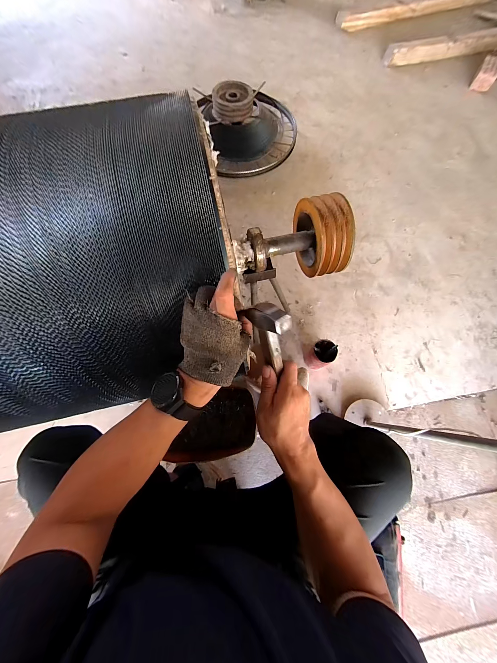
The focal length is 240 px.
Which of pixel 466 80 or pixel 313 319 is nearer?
pixel 313 319

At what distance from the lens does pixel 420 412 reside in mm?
891

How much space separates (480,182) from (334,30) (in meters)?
1.422

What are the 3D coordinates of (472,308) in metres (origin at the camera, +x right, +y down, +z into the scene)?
(0.938, -0.097, 1.010)

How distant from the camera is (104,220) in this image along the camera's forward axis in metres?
0.310

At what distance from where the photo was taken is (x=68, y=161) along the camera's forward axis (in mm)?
312

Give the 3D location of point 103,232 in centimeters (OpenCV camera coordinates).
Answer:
(-18.8, -12.8, 31.2)

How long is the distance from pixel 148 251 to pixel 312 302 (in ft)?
2.636

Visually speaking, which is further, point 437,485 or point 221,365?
point 437,485

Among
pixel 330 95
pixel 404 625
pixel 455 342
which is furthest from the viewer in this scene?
pixel 330 95

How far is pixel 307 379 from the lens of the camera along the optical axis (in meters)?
0.850

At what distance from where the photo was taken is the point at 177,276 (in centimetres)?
33.8

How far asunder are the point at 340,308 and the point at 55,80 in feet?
7.211

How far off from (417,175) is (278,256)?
0.865 meters

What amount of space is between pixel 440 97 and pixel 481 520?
82.76 inches

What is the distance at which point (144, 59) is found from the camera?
1544mm

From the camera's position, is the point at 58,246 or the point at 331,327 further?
the point at 331,327

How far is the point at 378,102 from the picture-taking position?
4.786 ft

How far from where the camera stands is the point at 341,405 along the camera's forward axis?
2.937ft

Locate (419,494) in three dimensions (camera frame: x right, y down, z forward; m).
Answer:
(0.569, 0.542, 0.800)

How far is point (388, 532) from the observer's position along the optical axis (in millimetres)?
543

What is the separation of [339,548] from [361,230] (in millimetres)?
1163

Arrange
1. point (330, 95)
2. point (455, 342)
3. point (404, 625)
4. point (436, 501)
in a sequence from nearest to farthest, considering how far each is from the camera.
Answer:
point (404, 625)
point (436, 501)
point (455, 342)
point (330, 95)
